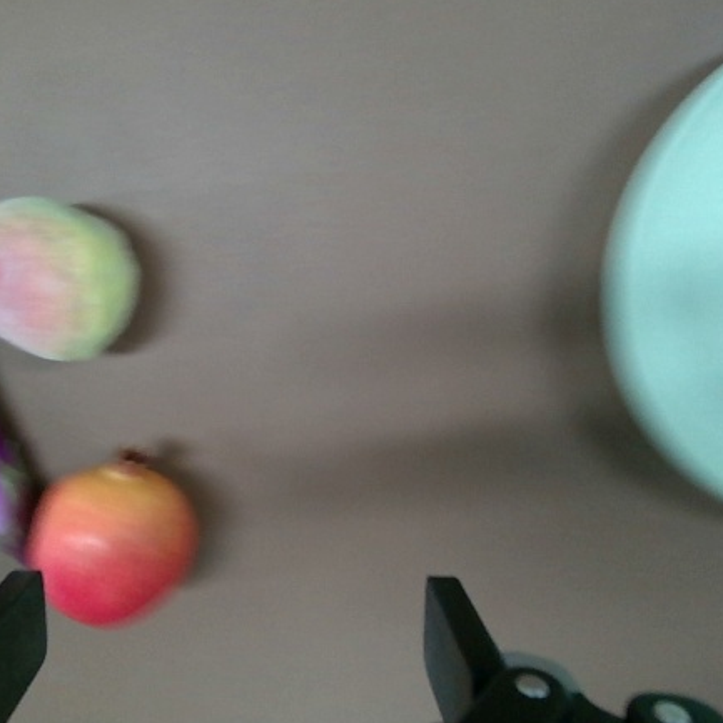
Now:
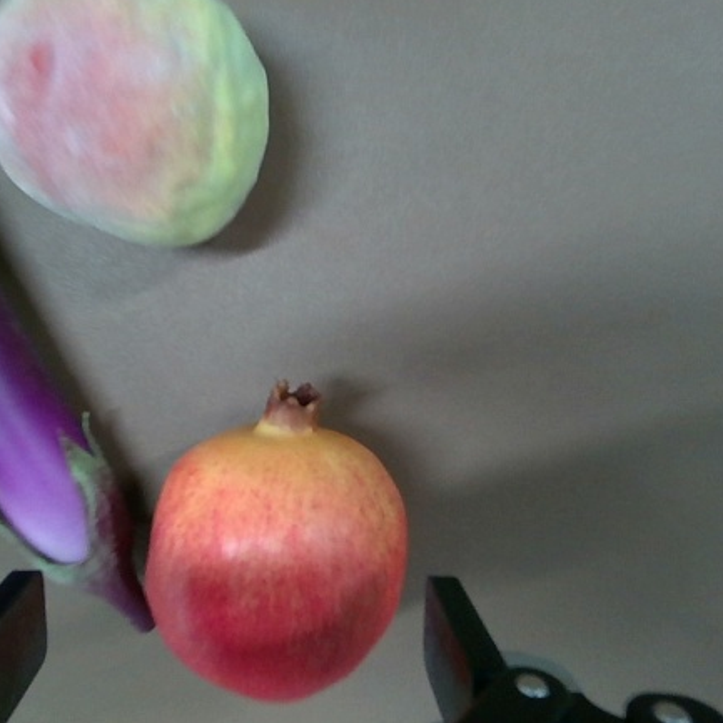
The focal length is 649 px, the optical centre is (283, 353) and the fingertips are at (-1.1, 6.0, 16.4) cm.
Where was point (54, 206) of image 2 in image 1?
[1, 336]
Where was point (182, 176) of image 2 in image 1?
[70, 338]
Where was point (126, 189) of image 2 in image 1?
[38, 343]
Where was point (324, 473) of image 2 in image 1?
[138, 506]
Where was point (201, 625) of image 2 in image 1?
[60, 584]
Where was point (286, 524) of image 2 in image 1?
[111, 534]
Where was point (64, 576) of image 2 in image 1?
out of view
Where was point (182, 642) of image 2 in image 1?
[51, 592]
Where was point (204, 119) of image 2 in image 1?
[84, 310]
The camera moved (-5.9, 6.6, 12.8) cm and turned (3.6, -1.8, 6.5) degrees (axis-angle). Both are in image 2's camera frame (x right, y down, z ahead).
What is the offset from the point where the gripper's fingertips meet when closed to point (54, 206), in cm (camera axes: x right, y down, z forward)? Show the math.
Same point in image 1: (1, 336)
Lens distortion: small
With the camera's turn undone = (1, 336) rotated by (-3.6, 1.8, -6.5) degrees = (27, 407)
Disparity in y = 407 - 206 = 201 px
Pixels from centre = 407 - 353 = 54 px
Depth = (focal length × move down - pixels from centre × move ahead) / disparity = (649 × 6.6 - 54 × 12.8) / 201 = (4283.4 - 691.2) / 201 = 3592.2 / 201 = 17.9 cm
Right of the camera = (x - centre x) × depth / focal length = (54 - 283) × 17.9 / 649 = -6.3 cm
Down from the camera = (y - centre y) × depth / focal length = (206 - 353) × 17.9 / 649 = -4.1 cm
From the fingertips = (right, down, depth) - fingertips = (-6.3, -4.1, 17.9) - (-1.1, 6.0, 16.4) = (-5.2, -10.1, 1.5) cm
If I closed now, would that point be between the fingertips? no
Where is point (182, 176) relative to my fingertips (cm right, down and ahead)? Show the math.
Same point in image 1: (70, 338)
Lens distortion: small
With the camera's turn undone = (70, 338) rotated by (-3.6, 1.8, -6.5) degrees = (94, 402)
Disparity in y = 402 - 176 = 226 px
Pixels from centre = 402 - 353 = 49 px
Depth = (focal length × move down - pixels from centre × move ahead) / disparity = (649 × 6.6 - 49 × 12.8) / 226 = (4283.4 - 627.2) / 226 = 3656.2 / 226 = 16.2 cm
Right of the camera = (x - centre x) × depth / focal length = (182 - 283) × 16.2 / 649 = -2.5 cm
Down from the camera = (y - centre y) × depth / focal length = (176 - 353) × 16.2 / 649 = -4.4 cm
From the fingertips = (right, down, depth) - fingertips = (-2.5, -4.4, 16.2) - (-1.1, 6.0, 16.4) = (-1.4, -10.4, -0.2) cm
If I closed now, would that point be between the fingertips? no
